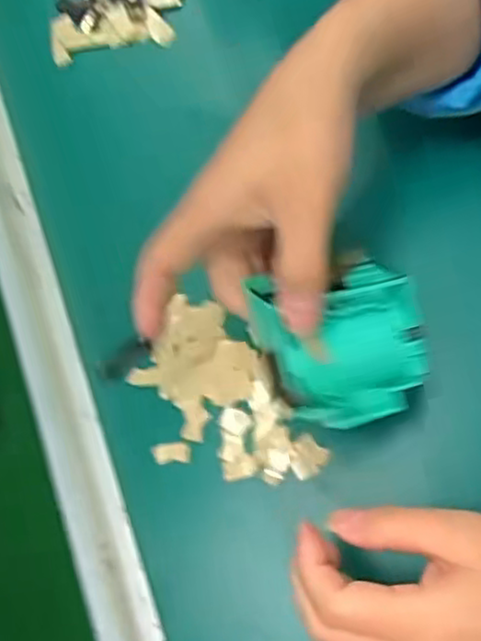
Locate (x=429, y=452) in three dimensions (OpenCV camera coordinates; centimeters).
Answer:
(14.8, 10.4, 53.1)

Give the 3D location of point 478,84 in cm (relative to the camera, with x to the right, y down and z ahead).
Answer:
(12.6, -12.1, 38.4)

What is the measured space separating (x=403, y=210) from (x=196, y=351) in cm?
18.0

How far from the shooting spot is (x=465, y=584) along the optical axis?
274 millimetres

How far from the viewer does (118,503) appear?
1.358ft

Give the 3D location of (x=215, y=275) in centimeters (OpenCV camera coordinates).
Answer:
(-1.1, -2.0, 36.5)

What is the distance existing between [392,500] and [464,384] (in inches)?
4.17

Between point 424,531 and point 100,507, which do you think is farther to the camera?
point 100,507

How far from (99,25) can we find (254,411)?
11.45 inches

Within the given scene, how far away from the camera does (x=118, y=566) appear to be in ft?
1.309

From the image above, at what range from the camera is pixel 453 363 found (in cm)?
53.2

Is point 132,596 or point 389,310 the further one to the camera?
point 132,596

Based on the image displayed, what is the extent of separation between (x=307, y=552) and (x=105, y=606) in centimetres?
15.5

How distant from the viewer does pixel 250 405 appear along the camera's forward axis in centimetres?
41.4

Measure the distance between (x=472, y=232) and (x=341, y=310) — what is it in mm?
211

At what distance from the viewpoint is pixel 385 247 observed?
0.508 m

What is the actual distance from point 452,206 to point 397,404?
0.205 metres

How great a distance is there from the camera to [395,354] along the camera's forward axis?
0.346 metres

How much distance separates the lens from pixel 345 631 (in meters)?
0.282

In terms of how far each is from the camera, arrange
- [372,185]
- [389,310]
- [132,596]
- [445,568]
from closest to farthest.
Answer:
[445,568] < [389,310] < [132,596] < [372,185]

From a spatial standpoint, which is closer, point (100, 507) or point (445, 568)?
point (445, 568)

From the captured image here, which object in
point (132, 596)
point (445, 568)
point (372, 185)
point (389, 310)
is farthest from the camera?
point (372, 185)

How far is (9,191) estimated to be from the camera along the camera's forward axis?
48.8 centimetres
